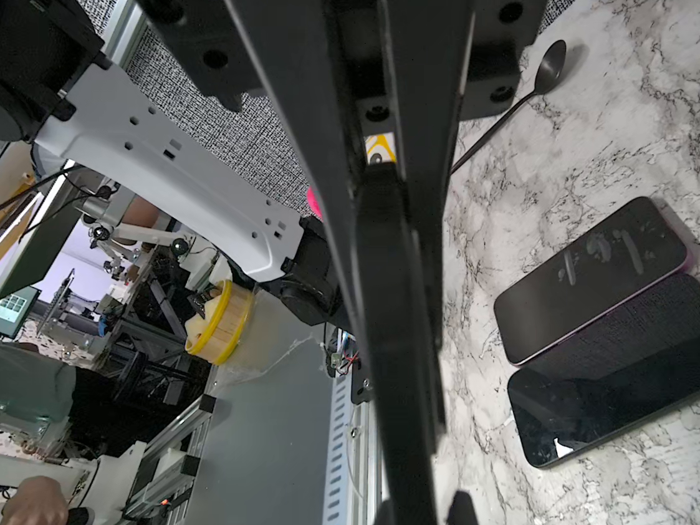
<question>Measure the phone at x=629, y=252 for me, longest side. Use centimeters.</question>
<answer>Approximately 14.3 centimeters.</answer>
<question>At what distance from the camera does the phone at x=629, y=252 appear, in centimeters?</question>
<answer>Approximately 30.0 centimeters.</answer>
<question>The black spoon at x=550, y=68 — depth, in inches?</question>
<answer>Approximately 18.2 inches.</answer>
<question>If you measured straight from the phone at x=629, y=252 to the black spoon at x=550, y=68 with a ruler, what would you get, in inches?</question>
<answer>Approximately 10.2 inches.</answer>
